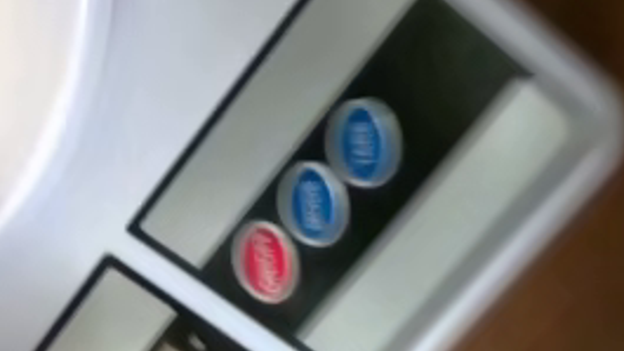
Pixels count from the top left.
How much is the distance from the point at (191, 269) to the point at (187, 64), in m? 0.038 metres
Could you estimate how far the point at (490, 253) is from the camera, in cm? That's 14.2 centimetres.
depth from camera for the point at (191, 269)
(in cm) 14.2 centimetres, roughly.
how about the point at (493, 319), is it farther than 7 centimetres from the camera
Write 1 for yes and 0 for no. 1
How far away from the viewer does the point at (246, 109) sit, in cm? The depth is 13.5 centimetres.
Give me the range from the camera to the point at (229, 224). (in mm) Estimated at 140 millimetres.
